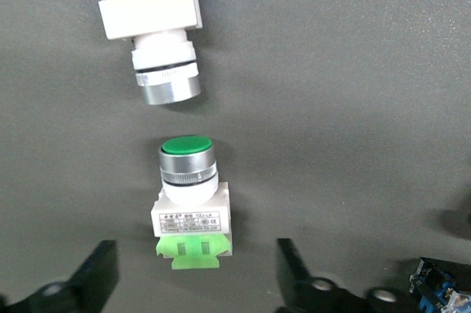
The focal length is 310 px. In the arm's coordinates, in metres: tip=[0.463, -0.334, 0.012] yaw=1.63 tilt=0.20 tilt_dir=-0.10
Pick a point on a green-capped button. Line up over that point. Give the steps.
Green-capped button: at (189, 190)
Going straight down, the gripper lands at: (198, 263)
Gap right in the image ≈ -0.003 m
Gap up in the image ≈ 0.041 m
Image right, in the arm's axes = (cos(yaw), sin(yaw)) = (cos(1.63), sin(1.63)) = (-0.059, 0.998)
Image up, in the arm's axes = (-sin(yaw), cos(yaw)) = (-0.998, -0.059)
Move = gap right × image right + gap up × image up = -0.003 × (-0.059, 0.998) + 0.041 × (-0.998, -0.059) = (-0.041, -0.005) m
Goal = tip + move = (0.463, -0.334) + (-0.041, -0.005) = (0.422, -0.339) m
Length of the move = √((-0.041)² + (-0.005)²) = 0.041 m
Lined up before moving (within 0.02 m)? 0.041 ≥ 0.02, so no
